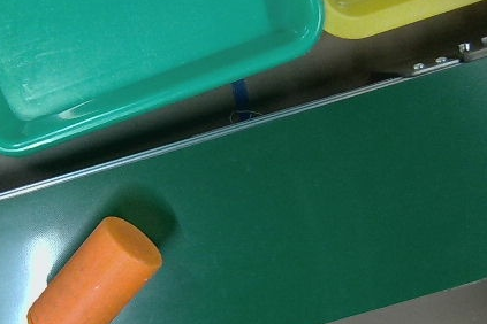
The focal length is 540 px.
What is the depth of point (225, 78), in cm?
36.1
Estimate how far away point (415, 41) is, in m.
0.39
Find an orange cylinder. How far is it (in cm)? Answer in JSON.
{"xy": [116, 260], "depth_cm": 32.0}
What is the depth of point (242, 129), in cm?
33.2
